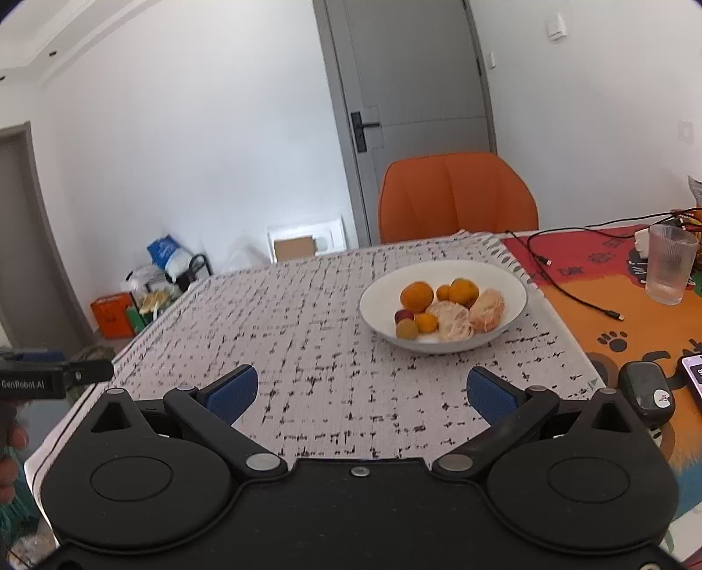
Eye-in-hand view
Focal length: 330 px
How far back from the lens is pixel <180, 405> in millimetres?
73
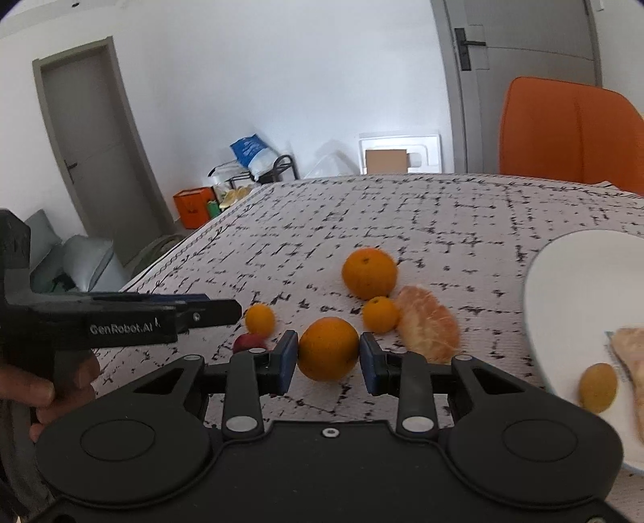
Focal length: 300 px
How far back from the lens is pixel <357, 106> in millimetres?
1520
